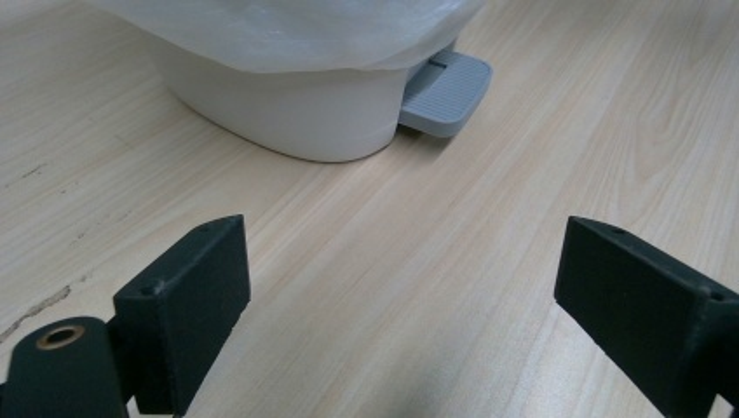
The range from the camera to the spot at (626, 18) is 13.4 in.
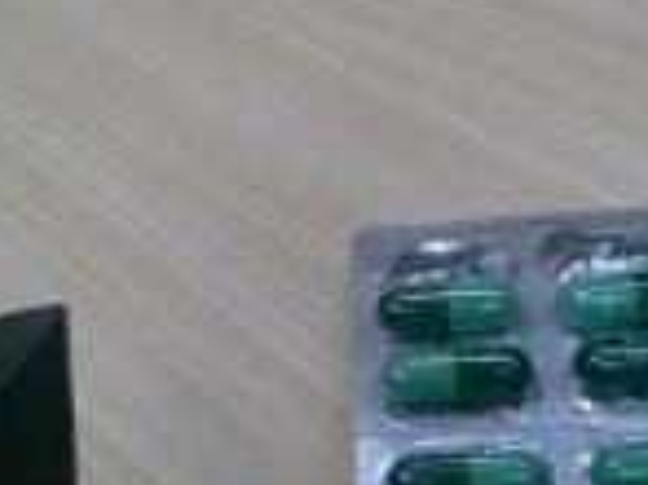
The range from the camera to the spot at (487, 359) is 5.2 in.
